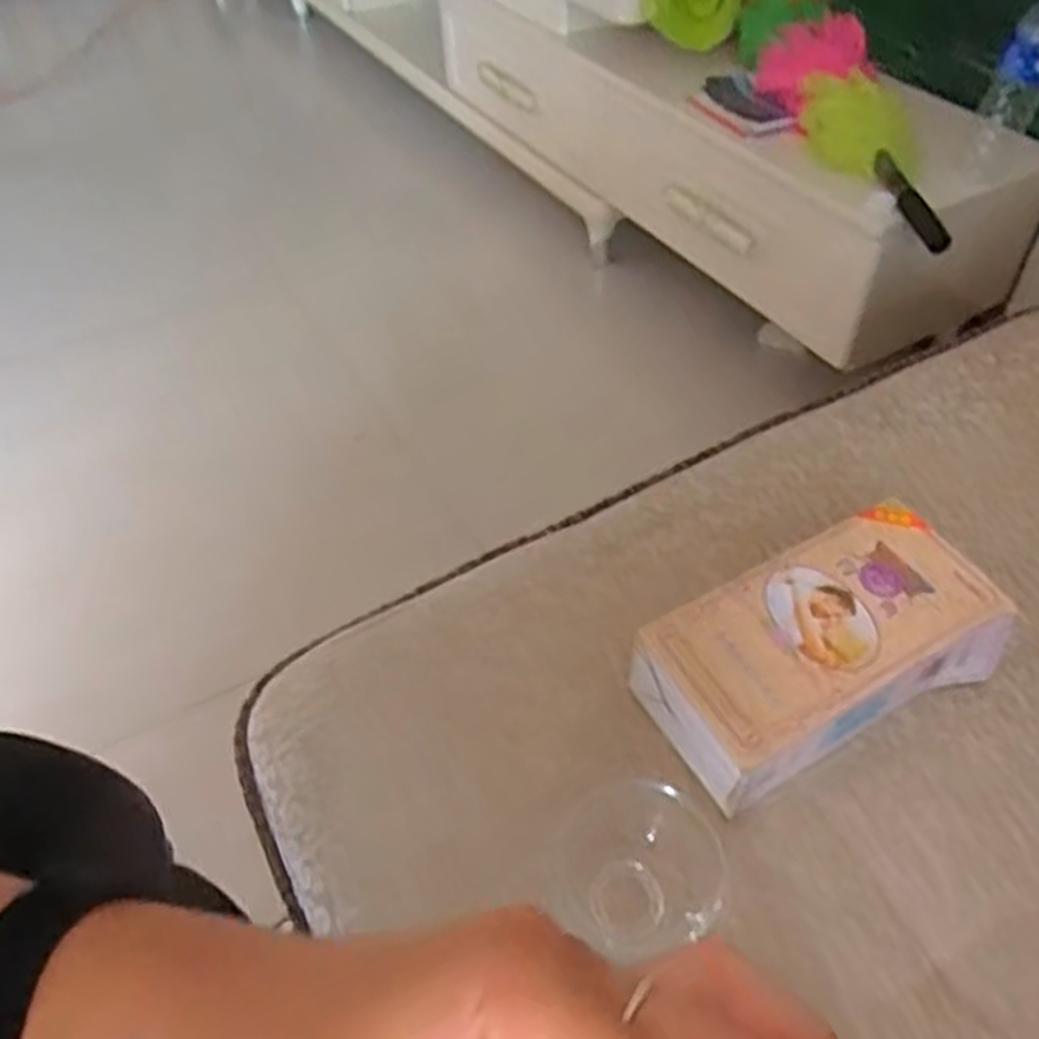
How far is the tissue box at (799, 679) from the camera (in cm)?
51.4
